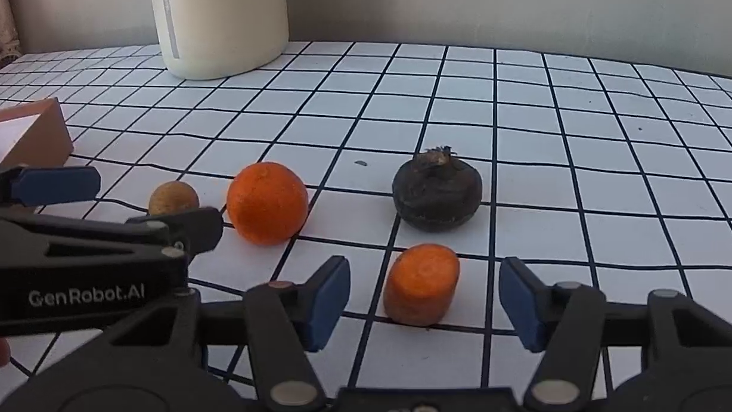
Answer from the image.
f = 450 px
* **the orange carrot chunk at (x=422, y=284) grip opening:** 2.6 cm
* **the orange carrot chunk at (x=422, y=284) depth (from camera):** 16.0 cm
